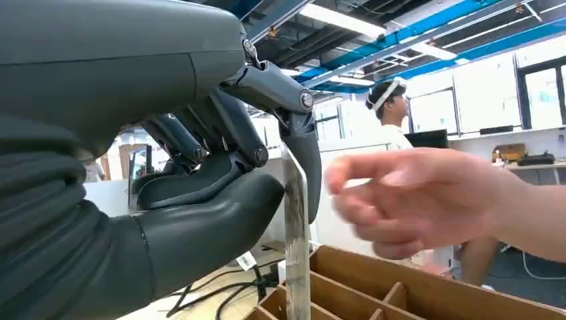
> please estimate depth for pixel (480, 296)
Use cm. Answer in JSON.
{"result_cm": 16.3}
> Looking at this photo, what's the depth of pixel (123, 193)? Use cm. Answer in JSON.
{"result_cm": 144.5}
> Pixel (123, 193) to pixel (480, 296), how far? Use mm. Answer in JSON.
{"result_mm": 1595}
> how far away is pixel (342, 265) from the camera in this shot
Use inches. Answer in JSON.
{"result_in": 9.9}
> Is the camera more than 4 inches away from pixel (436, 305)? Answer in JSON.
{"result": true}
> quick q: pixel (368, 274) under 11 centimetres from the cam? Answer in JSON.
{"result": false}
